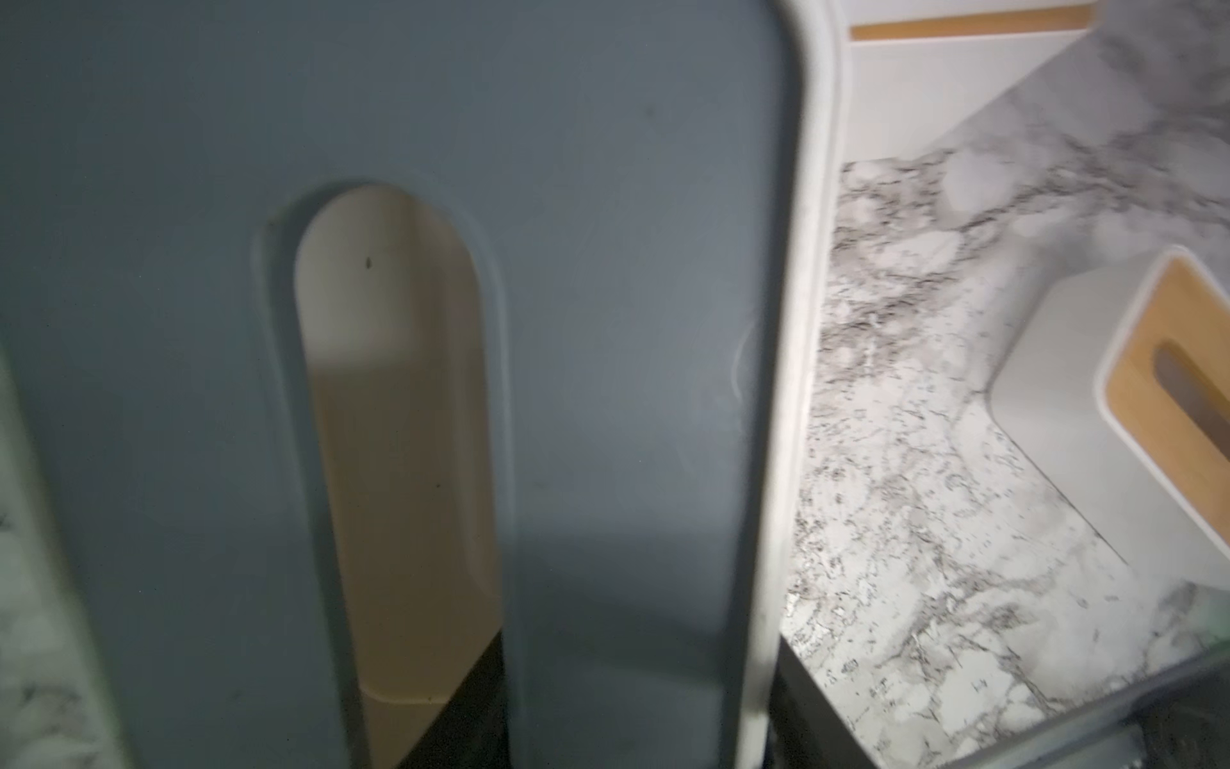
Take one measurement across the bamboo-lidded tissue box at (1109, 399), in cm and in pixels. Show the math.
Physical span ≈ 17.4 cm
Opposite edges: (1109, 265), (1109, 545)
Span in the image = 545 - 265 = 280 px
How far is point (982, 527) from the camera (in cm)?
27.7
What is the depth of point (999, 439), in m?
0.284
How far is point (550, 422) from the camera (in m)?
0.054
